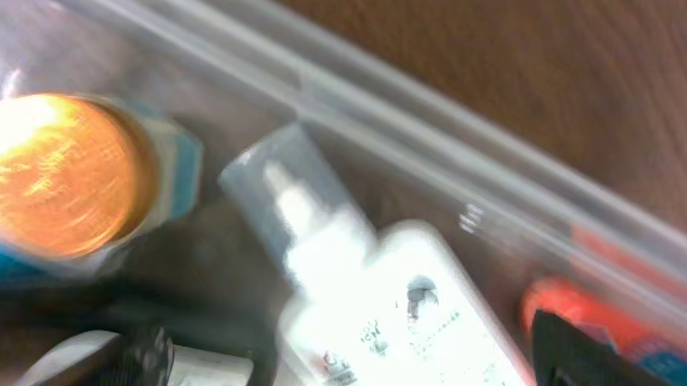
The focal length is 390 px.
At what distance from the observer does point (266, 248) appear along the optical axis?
151mm

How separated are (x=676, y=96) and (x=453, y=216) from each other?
0.315 ft

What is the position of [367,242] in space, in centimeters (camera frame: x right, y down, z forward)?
(0.7, 1.5, 12.1)

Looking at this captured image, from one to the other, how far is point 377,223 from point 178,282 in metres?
0.082

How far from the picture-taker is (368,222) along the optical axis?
152 millimetres

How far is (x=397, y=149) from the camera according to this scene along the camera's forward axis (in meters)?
0.148

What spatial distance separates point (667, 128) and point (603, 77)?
0.107ft

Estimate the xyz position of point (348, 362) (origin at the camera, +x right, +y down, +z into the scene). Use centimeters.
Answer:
(0.1, 5.2, 12.0)

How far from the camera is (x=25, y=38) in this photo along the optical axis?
0.459 ft

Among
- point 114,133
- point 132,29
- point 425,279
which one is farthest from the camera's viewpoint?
point 132,29

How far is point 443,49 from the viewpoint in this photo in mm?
145

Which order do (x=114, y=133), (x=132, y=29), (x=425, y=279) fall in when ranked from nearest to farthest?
1. (x=114, y=133)
2. (x=425, y=279)
3. (x=132, y=29)

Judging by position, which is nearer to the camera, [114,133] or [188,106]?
[114,133]

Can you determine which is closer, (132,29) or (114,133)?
(114,133)

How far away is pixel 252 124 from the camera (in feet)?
0.478

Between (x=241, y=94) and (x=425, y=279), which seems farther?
(x=241, y=94)

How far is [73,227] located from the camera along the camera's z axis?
0.301 ft

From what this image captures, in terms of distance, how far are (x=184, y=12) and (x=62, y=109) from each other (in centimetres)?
6.9

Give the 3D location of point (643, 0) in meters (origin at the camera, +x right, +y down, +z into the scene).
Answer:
(0.111, -0.071, 0.145)

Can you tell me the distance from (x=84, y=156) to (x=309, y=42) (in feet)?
0.281

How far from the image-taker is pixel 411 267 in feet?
0.391

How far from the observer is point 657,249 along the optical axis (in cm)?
15.6

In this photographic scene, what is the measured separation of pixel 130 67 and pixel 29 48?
37 millimetres
